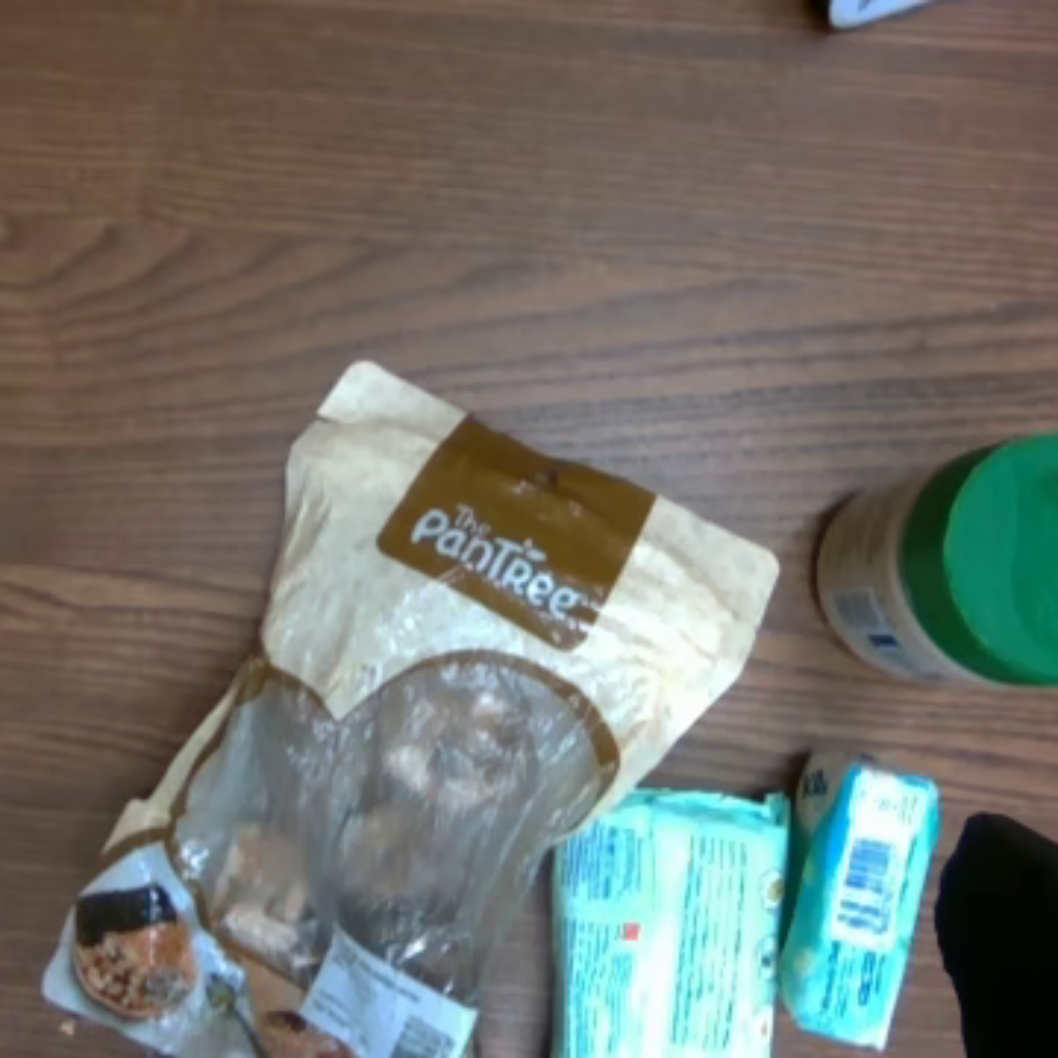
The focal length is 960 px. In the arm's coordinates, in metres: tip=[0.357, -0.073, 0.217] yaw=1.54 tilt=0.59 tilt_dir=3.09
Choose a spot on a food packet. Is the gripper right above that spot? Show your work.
Food packet: at (671, 868)
Going straight down, the gripper lands at: (411, 733)
Gap right in the picture ≈ 0.079 m
Gap up in the picture ≈ -0.041 m
Picture right, in the arm's axes = (cos(yaw), sin(yaw)) = (cos(1.54), sin(1.54)) = (0.031, 1.000)
Picture up, in the arm's axes = (-sin(yaw), cos(yaw)) = (-1.000, 0.031)
Move = gap right * picture right + gap up * picture up = 0.079 * (0.031, 1.000) + (-0.041) * (-1.000, 0.031) = (0.043, 0.078) m
Goal = tip + move = (0.357, -0.073) + (0.043, 0.078) = (0.400, 0.005) m
Length of the move = sqrt(0.043^2 + 0.078^2) = 0.089 m
Lined up (within 0.02 m)? 0.089 >= 0.02, so no
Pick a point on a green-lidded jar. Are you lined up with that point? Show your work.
Green-lidded jar: at (1009, 562)
Going straight down, the gripper lands at: (411, 733)
Gap right in the picture ≈ 0.151 m
Gap up in the picture ≈ 0.048 m
Picture right, in the arm's axes = (cos(yaw), sin(yaw)) = (cos(1.54), sin(1.54)) = (0.031, 1.000)
Picture up, in the arm's axes = (-sin(yaw), cos(yaw)) = (-1.000, 0.031)
Move = gap right * picture right + gap up * picture up = 0.151 * (0.031, 1.000) + 0.048 * (-1.000, 0.031) = (-0.043, 0.152) m
Goal = tip + move = (0.357, -0.073) + (-0.043, 0.152) = (0.314, 0.079) m
Length of the move = sqrt((-0.043)^2 + 0.152^2) = 0.158 m
Lined up (within 0.02 m)? 0.158 >= 0.02, so no
